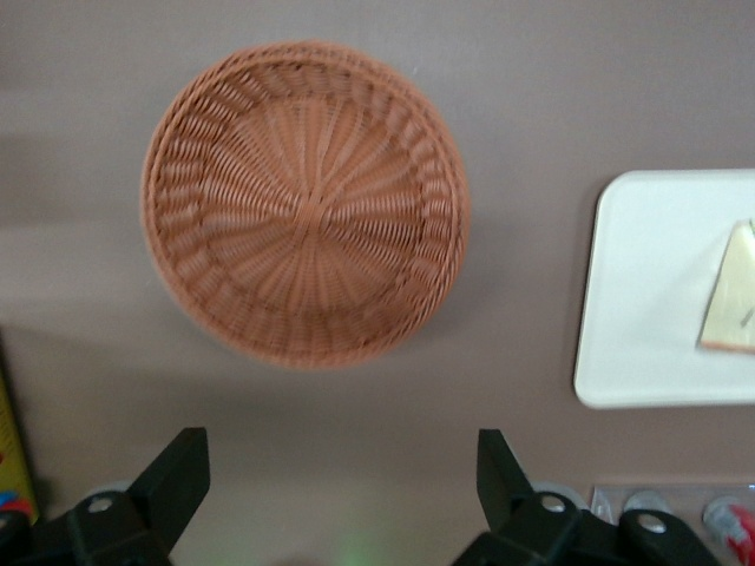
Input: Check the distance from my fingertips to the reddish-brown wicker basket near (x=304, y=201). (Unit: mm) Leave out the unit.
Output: 318
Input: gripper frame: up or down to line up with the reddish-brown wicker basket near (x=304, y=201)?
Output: up
